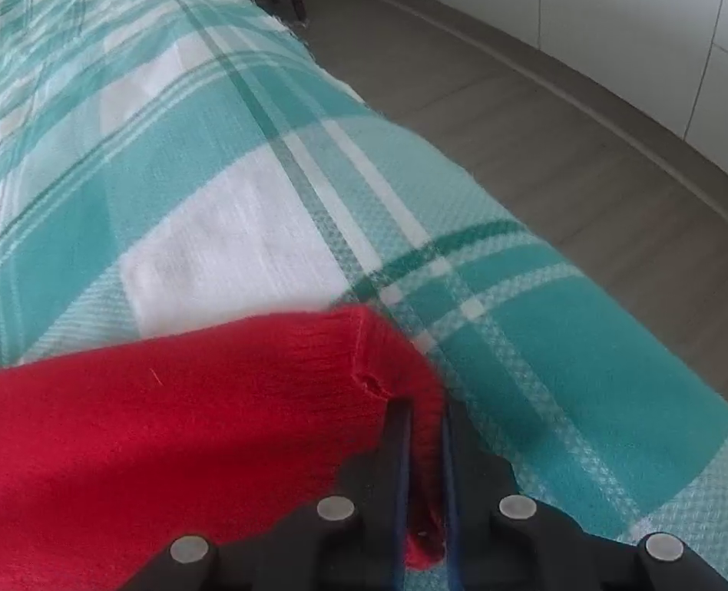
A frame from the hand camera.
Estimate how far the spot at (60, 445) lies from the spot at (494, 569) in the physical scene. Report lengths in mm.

Roughly 145 mm.

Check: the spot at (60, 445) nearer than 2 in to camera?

no

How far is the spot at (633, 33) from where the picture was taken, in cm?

That's 62.7 cm.

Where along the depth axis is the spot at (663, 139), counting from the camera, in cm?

About 70.9 cm.

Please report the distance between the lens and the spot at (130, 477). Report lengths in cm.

The depth is 12.7 cm.

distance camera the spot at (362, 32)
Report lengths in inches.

It's about 47.4 in away.

